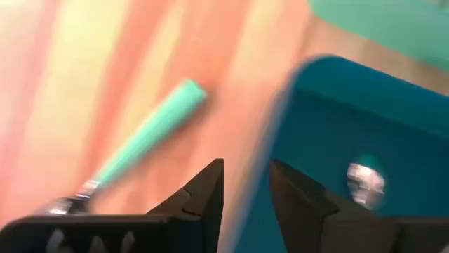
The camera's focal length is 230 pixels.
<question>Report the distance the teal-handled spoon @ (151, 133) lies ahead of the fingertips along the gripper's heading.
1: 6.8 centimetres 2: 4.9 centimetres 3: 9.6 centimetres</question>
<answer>1</answer>
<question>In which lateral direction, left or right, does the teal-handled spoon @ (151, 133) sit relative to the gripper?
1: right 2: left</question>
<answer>2</answer>
